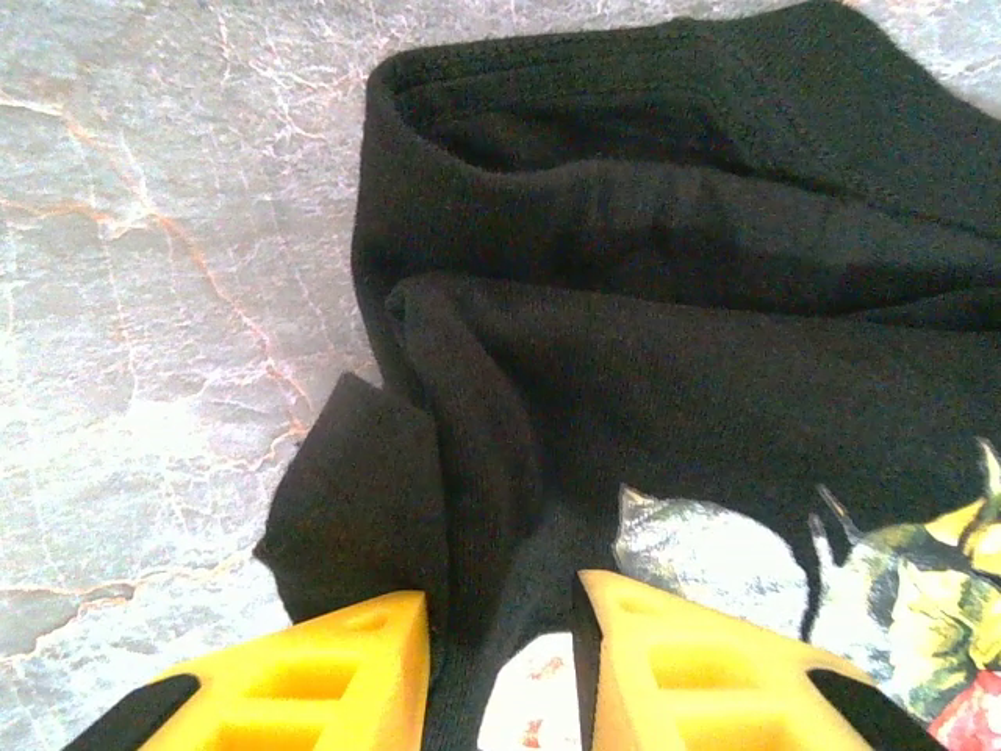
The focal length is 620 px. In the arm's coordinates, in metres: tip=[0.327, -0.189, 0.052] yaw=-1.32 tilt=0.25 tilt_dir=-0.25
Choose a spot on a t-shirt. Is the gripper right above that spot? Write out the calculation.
T-shirt: at (676, 266)
Spot straight below the gripper: (500, 601)
Gap right in the picture ≈ 0.038 m
Gap up in the picture ≈ 0.048 m
Picture right, in the arm's axes = (cos(yaw), sin(yaw)) = (cos(-1.32), sin(-1.32)) = (0.248, -0.969)
Picture up, in the arm's axes = (-sin(yaw), cos(yaw)) = (0.969, 0.248)
Move = gap right · picture right + gap up · picture up = 0.038 · (0.248, -0.969) + 0.048 · (0.969, 0.248) = (0.056, -0.025) m
New position = tip + move = (0.327, -0.189) + (0.056, -0.025) = (0.383, -0.214) m
Distance to move = √(0.056² + (-0.025)²) = 0.061 m
Lined up (within 0.02 m)? 0.061 ≥ 0.02, so no
